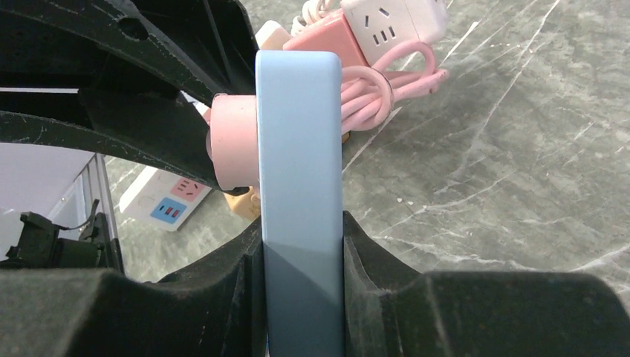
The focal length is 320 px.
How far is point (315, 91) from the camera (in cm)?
10.6
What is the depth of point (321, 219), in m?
0.106
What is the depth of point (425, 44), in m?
0.204
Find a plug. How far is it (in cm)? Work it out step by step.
Position in the image: (390, 22)
Opposite edges: (353, 32), (445, 32)
Apparent size = 445 - 353 = 92 px
Actual size ~ 5.8 cm
Distance from the camera = focal length * actual size / apparent size = 320 * 5.8 / 92 = 20.2 cm
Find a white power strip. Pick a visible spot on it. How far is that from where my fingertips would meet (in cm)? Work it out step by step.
Where the fingertips would meet: at (308, 217), depth ~ 14.9 cm
White power strip: at (163, 196), depth ~ 42.4 cm
Ahead = object depth - fingertip depth = 42.4 - 14.9 = 27.5 cm
Right of the fingertips ~ -20.3 cm
Down from the fingertips ~ 0.7 cm
Distance = sqrt(ahead**2 + right**2 + down**2) = sqrt(27.5**2 + (-20.3)**2 + 0.7**2) = 34.2 cm
